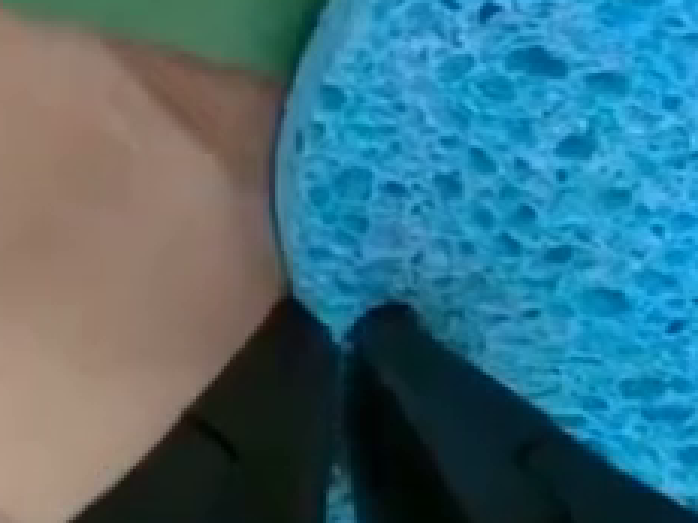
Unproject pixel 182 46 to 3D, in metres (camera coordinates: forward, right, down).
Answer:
(0.092, -0.016, -0.021)

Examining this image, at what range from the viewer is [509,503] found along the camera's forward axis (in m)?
0.066

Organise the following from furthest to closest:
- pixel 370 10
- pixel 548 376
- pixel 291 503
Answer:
pixel 548 376 > pixel 370 10 > pixel 291 503

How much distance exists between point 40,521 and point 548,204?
0.065m

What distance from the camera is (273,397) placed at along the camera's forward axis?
81 mm

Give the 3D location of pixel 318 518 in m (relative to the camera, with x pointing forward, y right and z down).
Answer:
(0.069, -0.002, 0.017)

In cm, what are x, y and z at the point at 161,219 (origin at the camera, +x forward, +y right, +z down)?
(10.0, -1.9, -0.4)

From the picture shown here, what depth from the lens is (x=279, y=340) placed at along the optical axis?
0.095 metres

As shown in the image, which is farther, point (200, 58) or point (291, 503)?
point (200, 58)

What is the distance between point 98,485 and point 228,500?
50 mm

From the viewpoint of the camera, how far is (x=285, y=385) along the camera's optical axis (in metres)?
0.084

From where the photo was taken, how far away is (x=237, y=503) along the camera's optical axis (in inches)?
2.52

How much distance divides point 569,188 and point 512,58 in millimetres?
16

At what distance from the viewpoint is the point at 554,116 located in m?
0.101

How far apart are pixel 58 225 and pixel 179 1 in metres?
0.026

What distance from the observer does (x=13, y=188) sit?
0.093m

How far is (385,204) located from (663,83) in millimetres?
31

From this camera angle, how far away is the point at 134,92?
0.307ft

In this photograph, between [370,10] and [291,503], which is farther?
[370,10]

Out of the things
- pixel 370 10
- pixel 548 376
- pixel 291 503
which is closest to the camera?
pixel 291 503

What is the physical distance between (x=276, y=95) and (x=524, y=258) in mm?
31

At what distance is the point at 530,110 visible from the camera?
10.0cm
